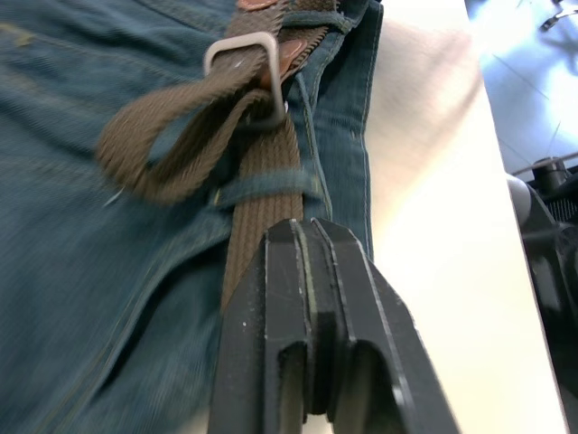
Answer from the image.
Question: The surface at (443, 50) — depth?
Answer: 35.9 centimetres

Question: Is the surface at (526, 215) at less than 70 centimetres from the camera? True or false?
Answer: true

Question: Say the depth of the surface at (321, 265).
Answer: 7.0 centimetres

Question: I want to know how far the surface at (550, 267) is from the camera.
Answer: 34.7 centimetres

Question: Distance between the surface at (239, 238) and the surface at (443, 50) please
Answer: 35.6 centimetres

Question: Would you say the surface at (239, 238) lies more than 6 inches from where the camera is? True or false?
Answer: false

